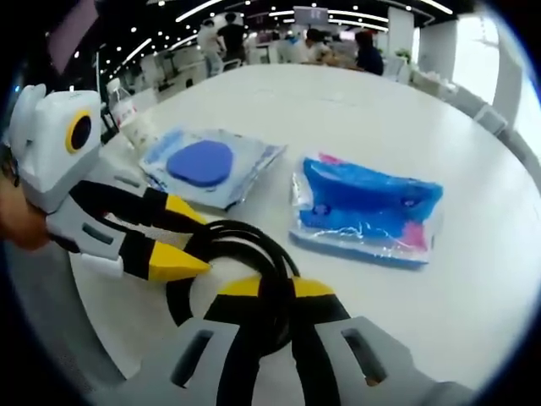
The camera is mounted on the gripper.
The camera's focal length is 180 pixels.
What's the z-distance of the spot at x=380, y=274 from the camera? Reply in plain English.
4.6 inches, roughly.
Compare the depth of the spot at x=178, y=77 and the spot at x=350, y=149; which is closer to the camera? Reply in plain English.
The spot at x=350, y=149 is the nearer one.
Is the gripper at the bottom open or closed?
The gripper at the bottom looks closed on the black cable.
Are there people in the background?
Yes, there are.
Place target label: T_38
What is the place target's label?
T_38
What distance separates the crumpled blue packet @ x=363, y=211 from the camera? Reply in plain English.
Around 5.5 inches.
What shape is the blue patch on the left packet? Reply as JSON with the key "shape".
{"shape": "oval"}
